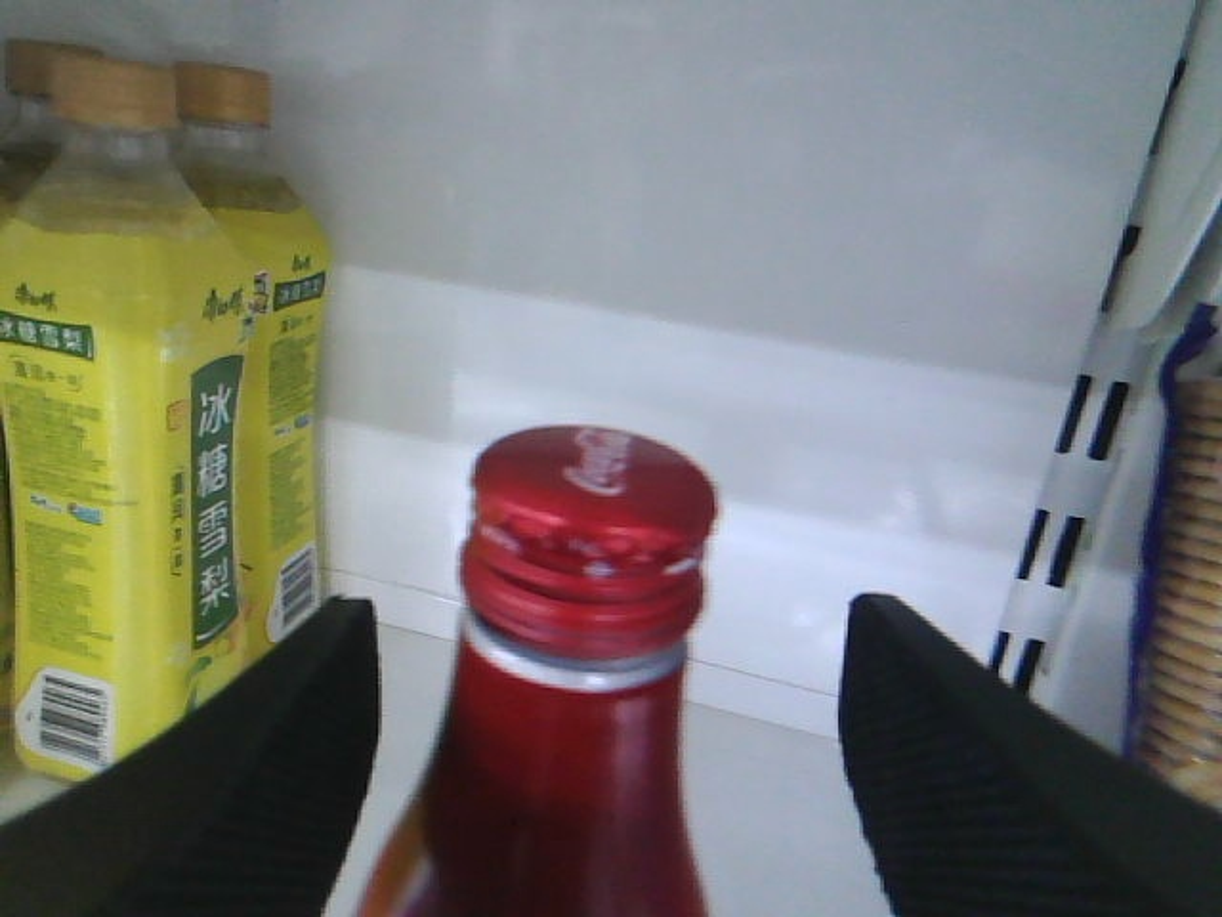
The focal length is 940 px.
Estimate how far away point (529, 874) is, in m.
0.10
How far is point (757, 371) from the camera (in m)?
0.34
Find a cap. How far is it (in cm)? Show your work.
Location: (592, 524)
Edge pixels: (472, 527), (701, 556)
Apparent size = √((701 − 472)² + (556 − 527)²) = 231 px
Real size ≈ 2.4 cm
Depth = focal length × real size / apparent size = 940 × 2.4 / 231 = 9.8 cm
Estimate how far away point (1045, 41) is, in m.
0.28
